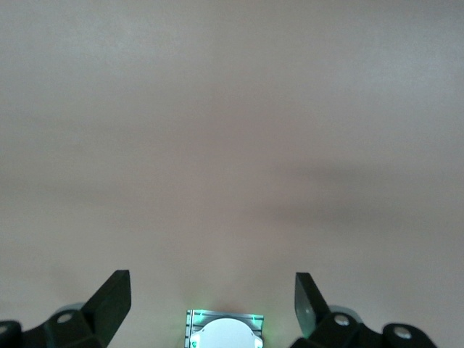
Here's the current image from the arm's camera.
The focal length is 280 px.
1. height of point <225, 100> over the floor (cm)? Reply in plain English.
Relative to the floor, the height of point <225, 100> is 0.0 cm.
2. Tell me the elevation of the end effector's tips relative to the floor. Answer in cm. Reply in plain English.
To bring its tips level with the floor, the hand must descend 43.2 cm.
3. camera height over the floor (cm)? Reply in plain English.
The camera is 57.0 cm above the floor.
